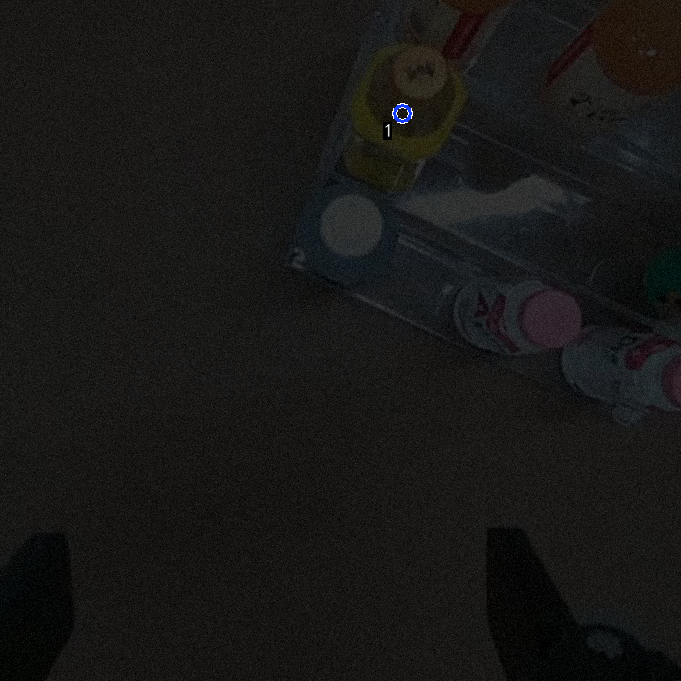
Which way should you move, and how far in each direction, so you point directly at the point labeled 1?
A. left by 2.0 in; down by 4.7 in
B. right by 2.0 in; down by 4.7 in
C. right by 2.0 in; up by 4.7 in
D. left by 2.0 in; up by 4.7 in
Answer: C. right by 2.0 in; up by 4.7 in
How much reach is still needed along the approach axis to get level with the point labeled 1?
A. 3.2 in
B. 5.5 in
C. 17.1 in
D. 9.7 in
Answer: D. 9.7 in
